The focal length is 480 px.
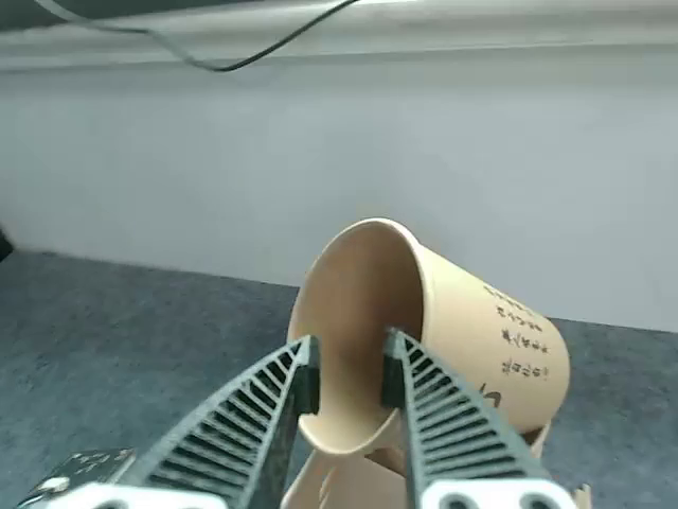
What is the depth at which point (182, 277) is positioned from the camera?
52.7 centimetres

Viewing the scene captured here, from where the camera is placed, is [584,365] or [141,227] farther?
[141,227]

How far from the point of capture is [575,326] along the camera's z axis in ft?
1.328

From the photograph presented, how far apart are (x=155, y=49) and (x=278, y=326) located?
253 millimetres

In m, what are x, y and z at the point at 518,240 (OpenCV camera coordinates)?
(0.130, -0.011, 0.376)

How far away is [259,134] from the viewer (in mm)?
384

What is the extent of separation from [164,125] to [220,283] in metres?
0.175

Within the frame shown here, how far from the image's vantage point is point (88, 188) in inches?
19.84

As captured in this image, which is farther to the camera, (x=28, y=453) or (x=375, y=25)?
(x=28, y=453)

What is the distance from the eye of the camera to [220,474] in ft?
0.269

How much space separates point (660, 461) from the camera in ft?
1.040

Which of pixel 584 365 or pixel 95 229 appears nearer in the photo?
pixel 584 365

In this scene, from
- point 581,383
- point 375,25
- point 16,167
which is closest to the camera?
point 375,25

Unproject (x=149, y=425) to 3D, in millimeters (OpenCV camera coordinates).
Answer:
(-169, 142, 399)

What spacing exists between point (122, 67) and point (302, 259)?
0.222 metres

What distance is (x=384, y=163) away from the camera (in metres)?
0.367

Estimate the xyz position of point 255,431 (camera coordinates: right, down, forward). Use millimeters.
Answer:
(-19, 34, 93)

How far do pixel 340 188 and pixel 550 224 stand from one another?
0.543 ft

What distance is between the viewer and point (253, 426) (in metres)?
0.095

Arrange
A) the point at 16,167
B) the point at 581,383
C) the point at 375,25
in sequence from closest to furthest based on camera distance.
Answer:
the point at 375,25 < the point at 581,383 < the point at 16,167

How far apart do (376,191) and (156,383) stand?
0.260 m

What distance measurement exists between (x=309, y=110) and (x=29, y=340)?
384mm

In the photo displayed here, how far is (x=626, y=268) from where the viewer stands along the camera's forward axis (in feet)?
1.188
